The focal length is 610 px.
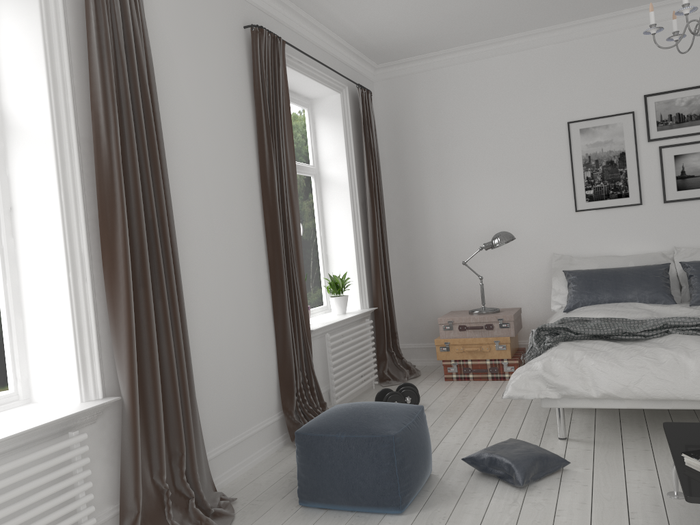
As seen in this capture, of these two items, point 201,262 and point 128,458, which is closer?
point 128,458

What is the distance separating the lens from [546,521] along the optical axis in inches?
99.2

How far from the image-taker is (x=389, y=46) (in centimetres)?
552

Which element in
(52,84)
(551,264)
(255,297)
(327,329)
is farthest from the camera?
(551,264)

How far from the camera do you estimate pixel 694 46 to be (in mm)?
5042

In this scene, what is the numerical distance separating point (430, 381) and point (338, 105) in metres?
2.58

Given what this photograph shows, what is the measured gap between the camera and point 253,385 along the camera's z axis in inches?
144

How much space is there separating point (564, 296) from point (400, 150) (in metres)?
2.15

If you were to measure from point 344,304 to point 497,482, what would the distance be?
2.43m

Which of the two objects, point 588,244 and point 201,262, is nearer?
point 201,262

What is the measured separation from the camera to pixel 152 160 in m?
2.79

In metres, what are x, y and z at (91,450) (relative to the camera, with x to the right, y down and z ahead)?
(-1.07, 0.78, 2.50)

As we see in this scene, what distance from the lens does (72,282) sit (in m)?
2.51

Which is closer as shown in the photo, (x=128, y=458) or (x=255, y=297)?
(x=128, y=458)

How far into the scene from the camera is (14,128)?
2578mm

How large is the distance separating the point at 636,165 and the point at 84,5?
4479 mm

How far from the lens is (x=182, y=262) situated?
3141 millimetres

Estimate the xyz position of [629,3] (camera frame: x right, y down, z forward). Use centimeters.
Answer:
(231, -214, 501)

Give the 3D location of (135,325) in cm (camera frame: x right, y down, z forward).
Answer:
(-94, 27, 265)

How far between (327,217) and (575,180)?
225 centimetres

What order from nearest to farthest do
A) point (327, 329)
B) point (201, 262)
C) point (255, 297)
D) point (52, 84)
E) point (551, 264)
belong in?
point (52, 84), point (201, 262), point (255, 297), point (327, 329), point (551, 264)

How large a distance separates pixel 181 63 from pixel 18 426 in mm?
2004

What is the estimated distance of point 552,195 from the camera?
5535 millimetres
